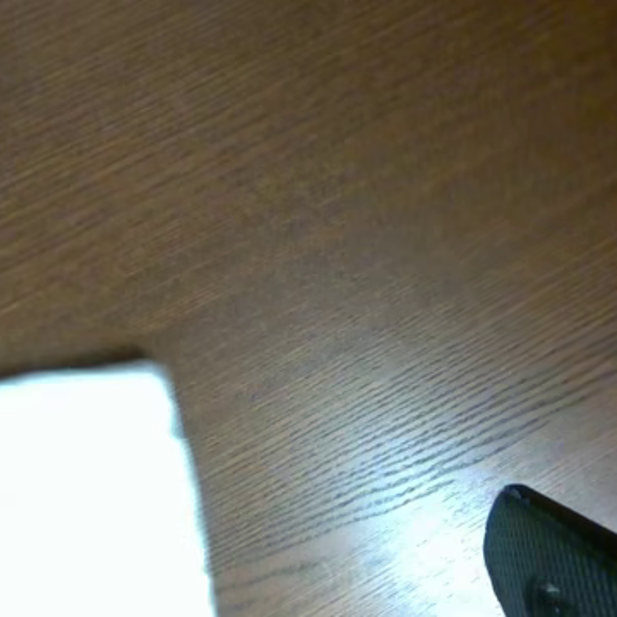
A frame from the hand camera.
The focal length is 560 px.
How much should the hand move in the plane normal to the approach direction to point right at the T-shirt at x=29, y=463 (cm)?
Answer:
left: 8.3 / down: 8.2
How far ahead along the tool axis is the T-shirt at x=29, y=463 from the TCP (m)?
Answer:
0.108
